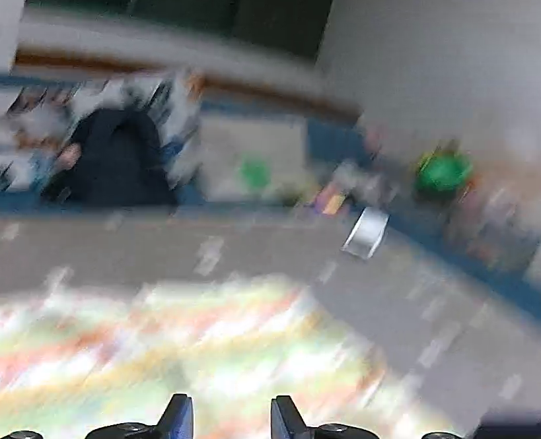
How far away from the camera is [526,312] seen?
1.500 metres

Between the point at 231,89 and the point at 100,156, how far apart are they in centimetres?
125.2

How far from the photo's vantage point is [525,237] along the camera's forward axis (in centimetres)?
196.5

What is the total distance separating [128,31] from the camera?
2.323 m

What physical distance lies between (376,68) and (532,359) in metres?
2.636

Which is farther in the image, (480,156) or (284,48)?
(284,48)

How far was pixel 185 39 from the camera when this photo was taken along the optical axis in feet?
8.310

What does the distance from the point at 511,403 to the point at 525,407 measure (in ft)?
0.057

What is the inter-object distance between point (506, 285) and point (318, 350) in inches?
63.41

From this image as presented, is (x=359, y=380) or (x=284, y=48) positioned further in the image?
(x=284, y=48)

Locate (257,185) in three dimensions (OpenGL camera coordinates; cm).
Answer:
(-5.0, 14.0, -200.6)

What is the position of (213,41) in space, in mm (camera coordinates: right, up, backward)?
(-306, 1015, -2651)

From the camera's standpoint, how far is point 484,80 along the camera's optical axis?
2.305 meters

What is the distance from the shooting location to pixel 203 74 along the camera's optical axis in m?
2.501

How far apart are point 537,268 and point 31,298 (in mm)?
2207

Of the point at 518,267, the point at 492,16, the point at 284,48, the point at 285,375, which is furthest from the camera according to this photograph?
the point at 284,48

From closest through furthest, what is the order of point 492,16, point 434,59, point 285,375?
1. point 285,375
2. point 492,16
3. point 434,59

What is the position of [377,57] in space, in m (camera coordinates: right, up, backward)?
(0.663, 1.011, -2.885)

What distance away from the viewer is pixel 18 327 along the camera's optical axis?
32.7cm

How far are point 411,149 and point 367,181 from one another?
41.5cm

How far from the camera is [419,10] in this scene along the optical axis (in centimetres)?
263.2

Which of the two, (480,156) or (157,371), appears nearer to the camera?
(157,371)

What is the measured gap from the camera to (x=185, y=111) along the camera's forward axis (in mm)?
1958
